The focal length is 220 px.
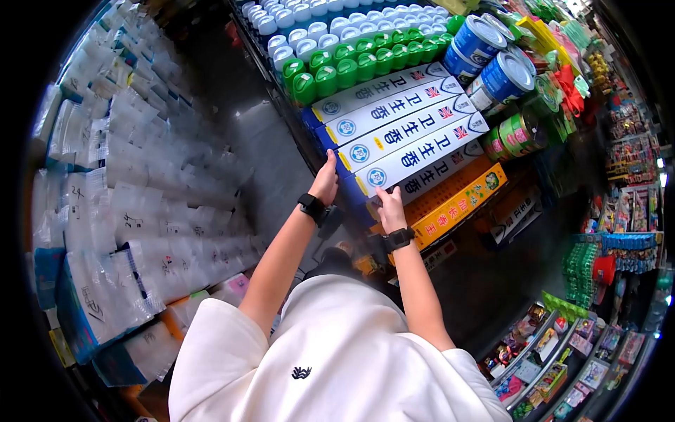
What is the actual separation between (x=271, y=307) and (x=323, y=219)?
19.4 centimetres

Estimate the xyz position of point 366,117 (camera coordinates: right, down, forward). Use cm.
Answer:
(3.4, -24.5, 51.7)

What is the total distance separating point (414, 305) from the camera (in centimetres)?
37.5

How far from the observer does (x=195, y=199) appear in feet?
2.21

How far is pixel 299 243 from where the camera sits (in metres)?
0.38

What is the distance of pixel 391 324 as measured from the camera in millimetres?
384

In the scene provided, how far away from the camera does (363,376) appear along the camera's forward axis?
6.72 inches

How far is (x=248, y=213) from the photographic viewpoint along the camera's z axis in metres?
1.31

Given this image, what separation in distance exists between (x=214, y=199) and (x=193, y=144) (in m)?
0.39

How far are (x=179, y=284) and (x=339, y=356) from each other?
47.1 centimetres

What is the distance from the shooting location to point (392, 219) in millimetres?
439

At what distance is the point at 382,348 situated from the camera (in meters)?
0.23

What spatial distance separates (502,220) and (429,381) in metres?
0.85

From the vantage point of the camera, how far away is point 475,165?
0.64 meters

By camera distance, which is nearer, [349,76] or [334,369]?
[334,369]

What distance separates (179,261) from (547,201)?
1.63 meters

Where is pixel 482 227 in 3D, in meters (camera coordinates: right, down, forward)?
(0.541, 0.062, 0.794)

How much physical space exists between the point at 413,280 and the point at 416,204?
277 millimetres

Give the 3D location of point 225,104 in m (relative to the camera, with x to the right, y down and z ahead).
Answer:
(-1.022, -0.868, 1.332)
